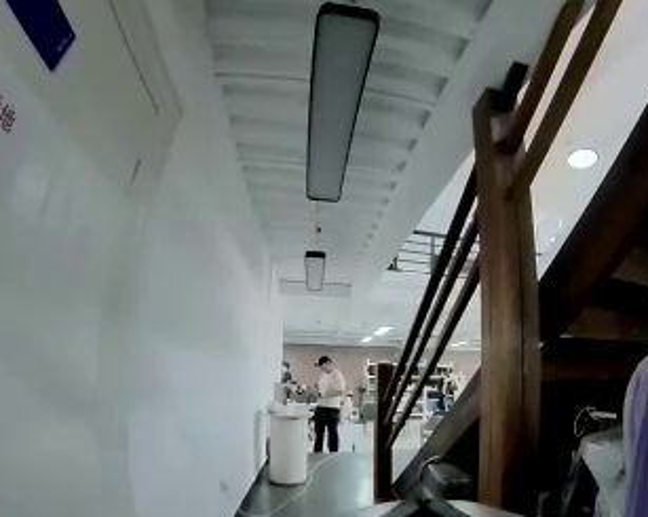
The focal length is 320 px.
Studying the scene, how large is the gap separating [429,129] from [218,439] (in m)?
2.24

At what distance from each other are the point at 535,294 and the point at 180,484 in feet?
5.44

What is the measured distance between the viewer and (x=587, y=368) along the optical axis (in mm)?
993

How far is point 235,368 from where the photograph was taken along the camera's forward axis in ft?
7.80

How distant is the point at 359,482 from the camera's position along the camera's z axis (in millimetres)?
2738

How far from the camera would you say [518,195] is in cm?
100.2

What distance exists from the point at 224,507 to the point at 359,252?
272.6cm

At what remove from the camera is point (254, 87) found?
1678mm

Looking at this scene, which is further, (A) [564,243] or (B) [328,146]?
(B) [328,146]

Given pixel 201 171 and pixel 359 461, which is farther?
pixel 359 461

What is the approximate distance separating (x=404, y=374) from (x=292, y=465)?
1.72 m

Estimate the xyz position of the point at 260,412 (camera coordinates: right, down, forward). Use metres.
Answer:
(-0.748, 1.602, 3.238)

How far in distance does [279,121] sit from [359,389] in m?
5.20

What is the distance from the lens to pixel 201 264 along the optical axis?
1.70 metres

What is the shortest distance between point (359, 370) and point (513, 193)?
5.55 metres

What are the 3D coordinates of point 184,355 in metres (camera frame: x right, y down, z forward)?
(-0.664, 0.418, 1.459)

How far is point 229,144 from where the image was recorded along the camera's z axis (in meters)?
1.99

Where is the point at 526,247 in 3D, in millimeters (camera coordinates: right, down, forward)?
(666, -67, 948)

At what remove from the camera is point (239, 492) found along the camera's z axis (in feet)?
7.01

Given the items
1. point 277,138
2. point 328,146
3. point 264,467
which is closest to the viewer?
point 328,146

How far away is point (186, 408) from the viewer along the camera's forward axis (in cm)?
141.8

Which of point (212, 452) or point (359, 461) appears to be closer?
point (212, 452)

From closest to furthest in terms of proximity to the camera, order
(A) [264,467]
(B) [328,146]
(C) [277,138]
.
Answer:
(B) [328,146] < (C) [277,138] < (A) [264,467]
